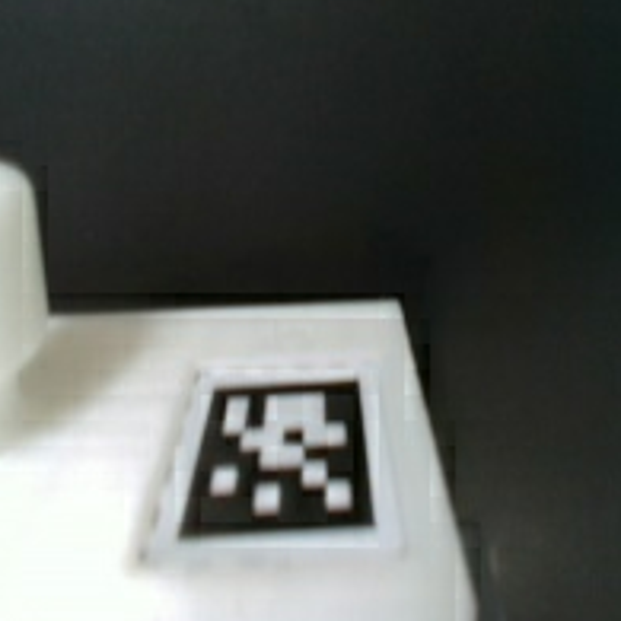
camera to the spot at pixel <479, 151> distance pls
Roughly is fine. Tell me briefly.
Estimated at 95 mm.
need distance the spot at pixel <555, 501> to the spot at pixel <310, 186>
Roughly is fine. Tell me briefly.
I get 66 mm.
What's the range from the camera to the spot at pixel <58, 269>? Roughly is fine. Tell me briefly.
Depth: 99 mm.
